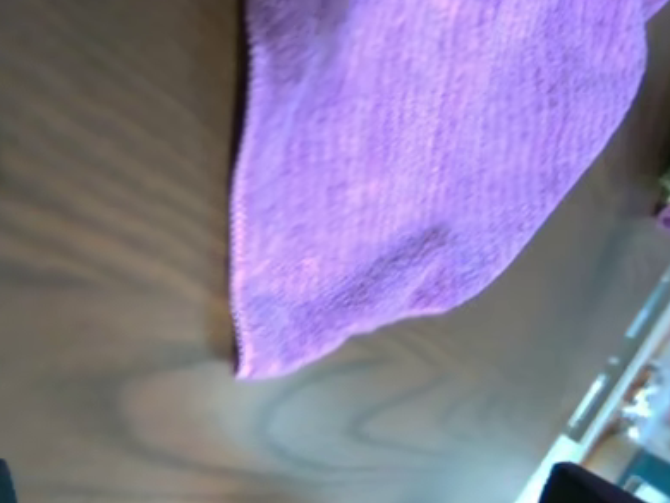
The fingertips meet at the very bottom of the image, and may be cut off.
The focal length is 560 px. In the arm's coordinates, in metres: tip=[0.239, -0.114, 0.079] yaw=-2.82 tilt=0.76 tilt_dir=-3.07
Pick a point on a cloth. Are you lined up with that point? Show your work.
Cloth: at (444, 90)
Where the gripper would land, going straight down: (33, 265)
Error right in the image ~ 0.177 m
Error up in the image ~ 0.015 m
Image right, in the arm's axes = (cos(yaw), sin(yaw)) = (cos(-2.82), sin(-2.82)) = (-0.949, -0.316)
Image up, in the arm's axes = (-sin(yaw), cos(yaw)) = (0.316, -0.949)
Move = error right * image right + error up * image up = 0.177 * (-0.949, -0.316) + 0.015 * (0.316, -0.949) = (-0.163, -0.070) m
Goal = tip + move = (0.239, -0.114) + (-0.163, -0.070) = (0.076, -0.184) m
Length of the move = sqrt((-0.163)**2 + (-0.070)**2) = 0.177 m
Lined up (within 0.02 m)? 0.177 >= 0.02, so no
